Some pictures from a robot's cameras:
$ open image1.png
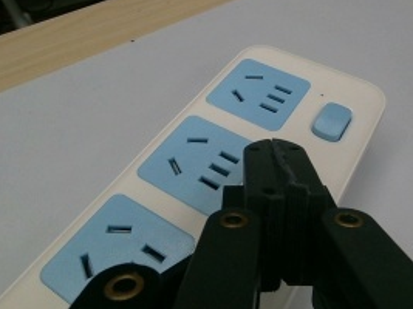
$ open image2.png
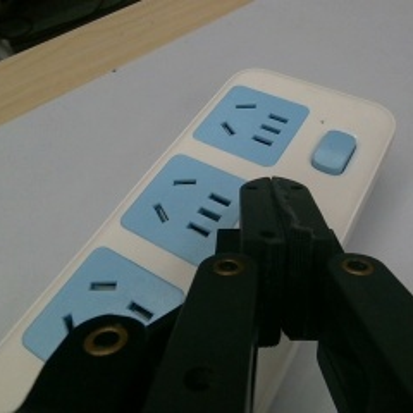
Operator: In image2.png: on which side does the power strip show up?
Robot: Right
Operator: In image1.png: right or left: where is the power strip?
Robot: Right
